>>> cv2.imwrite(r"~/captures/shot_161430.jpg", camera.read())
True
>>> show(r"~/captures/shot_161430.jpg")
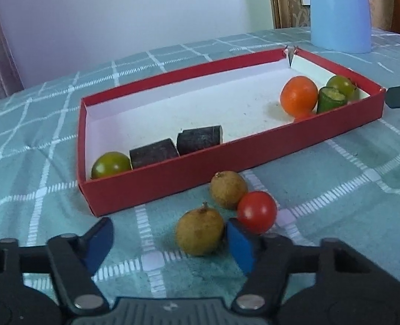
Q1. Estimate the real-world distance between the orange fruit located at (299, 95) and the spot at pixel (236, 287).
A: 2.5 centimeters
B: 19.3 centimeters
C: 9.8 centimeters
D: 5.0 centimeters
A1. B

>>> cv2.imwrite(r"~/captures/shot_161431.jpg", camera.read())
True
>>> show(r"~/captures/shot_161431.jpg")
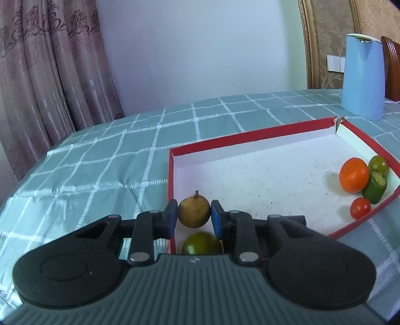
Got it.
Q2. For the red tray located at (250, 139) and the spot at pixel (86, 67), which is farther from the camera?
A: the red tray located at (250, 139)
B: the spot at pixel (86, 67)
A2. B

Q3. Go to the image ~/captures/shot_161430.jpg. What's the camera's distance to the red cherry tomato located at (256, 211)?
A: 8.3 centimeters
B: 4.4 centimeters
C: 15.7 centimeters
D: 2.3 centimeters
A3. C

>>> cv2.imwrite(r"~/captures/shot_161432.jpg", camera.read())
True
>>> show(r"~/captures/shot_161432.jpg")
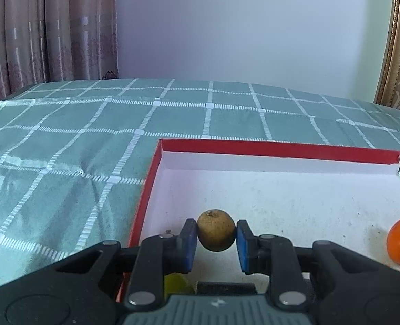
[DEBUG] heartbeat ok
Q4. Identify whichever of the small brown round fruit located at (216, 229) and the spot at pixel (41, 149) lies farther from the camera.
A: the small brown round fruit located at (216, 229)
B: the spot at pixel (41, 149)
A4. B

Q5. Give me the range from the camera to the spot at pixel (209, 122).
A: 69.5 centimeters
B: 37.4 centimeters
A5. B

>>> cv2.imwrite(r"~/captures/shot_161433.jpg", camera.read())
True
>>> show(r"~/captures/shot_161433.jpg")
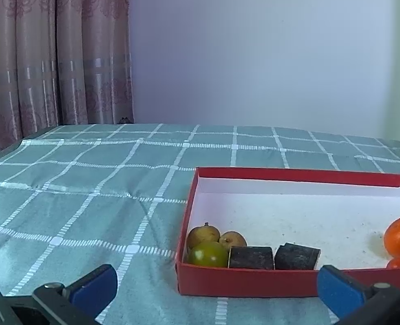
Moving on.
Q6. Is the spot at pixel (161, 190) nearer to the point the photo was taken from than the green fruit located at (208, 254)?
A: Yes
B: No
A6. B

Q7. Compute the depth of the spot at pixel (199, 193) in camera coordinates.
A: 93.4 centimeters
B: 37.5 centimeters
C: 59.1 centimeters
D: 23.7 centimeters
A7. B

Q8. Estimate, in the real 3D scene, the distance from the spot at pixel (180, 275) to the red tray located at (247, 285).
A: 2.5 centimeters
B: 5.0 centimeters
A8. B

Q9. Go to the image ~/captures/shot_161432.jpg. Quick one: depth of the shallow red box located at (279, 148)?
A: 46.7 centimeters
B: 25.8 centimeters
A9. B

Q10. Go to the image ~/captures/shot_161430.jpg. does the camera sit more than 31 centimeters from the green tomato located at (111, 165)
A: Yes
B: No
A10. B

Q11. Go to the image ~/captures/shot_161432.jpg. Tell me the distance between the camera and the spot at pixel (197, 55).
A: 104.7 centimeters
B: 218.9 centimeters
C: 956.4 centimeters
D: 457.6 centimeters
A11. A

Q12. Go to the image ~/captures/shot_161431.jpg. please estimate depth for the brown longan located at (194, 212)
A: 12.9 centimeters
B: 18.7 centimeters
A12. A

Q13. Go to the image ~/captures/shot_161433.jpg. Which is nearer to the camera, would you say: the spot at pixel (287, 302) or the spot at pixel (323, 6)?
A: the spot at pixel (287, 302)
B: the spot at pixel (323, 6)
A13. A

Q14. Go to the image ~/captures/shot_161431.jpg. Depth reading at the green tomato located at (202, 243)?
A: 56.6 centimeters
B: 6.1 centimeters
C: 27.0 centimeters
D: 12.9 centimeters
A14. D

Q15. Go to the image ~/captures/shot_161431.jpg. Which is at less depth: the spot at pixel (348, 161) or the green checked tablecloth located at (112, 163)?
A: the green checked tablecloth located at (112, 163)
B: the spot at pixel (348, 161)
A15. B

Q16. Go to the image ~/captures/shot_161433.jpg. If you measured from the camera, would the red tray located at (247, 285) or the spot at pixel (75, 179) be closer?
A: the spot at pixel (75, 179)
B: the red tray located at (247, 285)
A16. B

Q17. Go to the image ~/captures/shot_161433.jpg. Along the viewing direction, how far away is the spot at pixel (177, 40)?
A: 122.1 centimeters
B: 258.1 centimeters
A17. A

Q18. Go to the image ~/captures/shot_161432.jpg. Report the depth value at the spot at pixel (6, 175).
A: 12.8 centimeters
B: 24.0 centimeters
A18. B

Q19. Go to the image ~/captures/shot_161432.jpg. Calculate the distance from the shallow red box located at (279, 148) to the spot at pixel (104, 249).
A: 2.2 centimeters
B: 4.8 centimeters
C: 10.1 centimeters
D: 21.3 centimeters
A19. D

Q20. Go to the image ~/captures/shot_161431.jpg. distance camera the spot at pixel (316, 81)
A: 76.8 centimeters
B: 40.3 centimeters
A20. A

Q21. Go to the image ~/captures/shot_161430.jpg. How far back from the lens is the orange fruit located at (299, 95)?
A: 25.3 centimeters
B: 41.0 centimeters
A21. A

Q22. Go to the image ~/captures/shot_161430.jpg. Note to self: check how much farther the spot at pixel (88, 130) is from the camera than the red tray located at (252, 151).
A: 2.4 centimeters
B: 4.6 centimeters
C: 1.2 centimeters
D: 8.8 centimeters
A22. D

